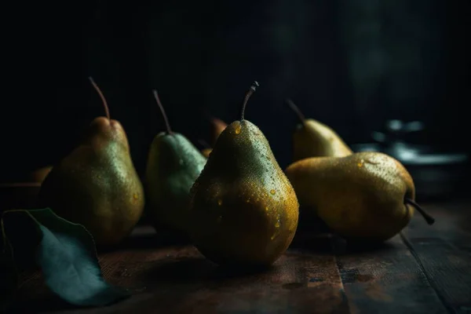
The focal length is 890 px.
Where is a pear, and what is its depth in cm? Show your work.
Location: (242, 200)
Endpoints: (242, 264), (250, 87)
Apparent span = sqrt((250 - 242)^2 + (264 - 87)^2) = 177 px
Actual span ≈ 12.0 cm
Depth = focal length * actual span / apparent span = 890 * 12.0 / 177 = 60.3 cm
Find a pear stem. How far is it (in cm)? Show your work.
Location: (162, 111)
Endpoints: (154, 89), (171, 133)
Apparent span = sqrt((171 - 154)^2 + (133 - 89)^2) = 47 px
Actual span ≈ 3.9 cm
Depth = focal length * actual span / apparent span = 890 * 3.9 / 47 = 73.9 cm
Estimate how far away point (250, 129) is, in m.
0.630
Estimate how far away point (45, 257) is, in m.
0.555
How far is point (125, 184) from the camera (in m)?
0.678
